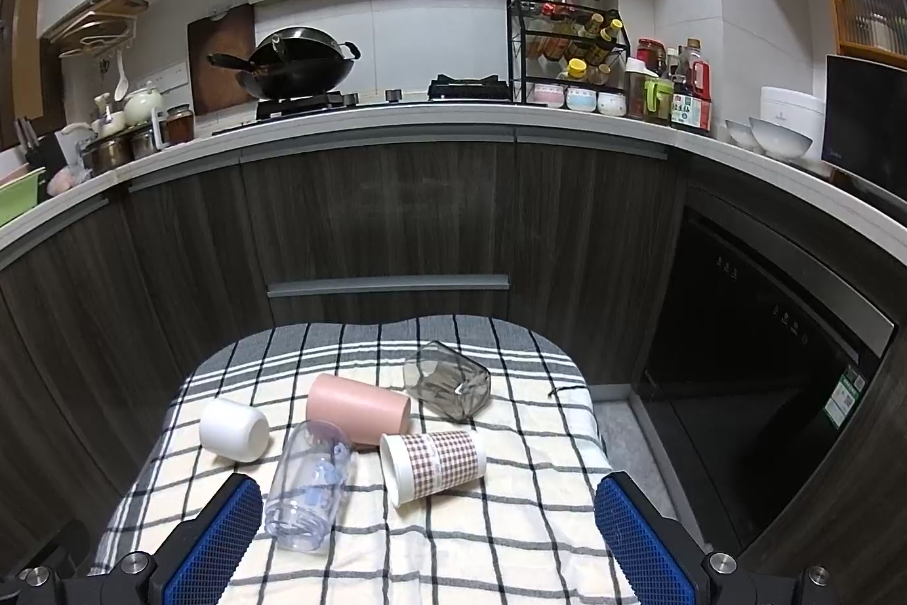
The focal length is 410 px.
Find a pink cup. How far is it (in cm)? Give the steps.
Position in the image: (368, 412)
Opposite edges: (307, 399), (407, 426)
Apparent size = √((407 - 307)² + (426 - 399)²) = 104 px
Physical size ≈ 11.3 cm
Depth = focal length × physical size / apparent size = 410 × 11.3 / 104 = 44.5 cm
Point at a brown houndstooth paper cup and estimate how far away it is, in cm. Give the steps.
Position in the image: (420, 465)
Opposite edges: (431, 433), (435, 492)
Apparent size = √((435 - 431)² + (492 - 433)²) = 59 px
Physical size ≈ 5.7 cm
Depth = focal length × physical size / apparent size = 410 × 5.7 / 59 = 39.6 cm
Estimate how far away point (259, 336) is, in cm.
65.7
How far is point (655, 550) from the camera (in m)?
0.074
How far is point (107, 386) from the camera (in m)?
0.772
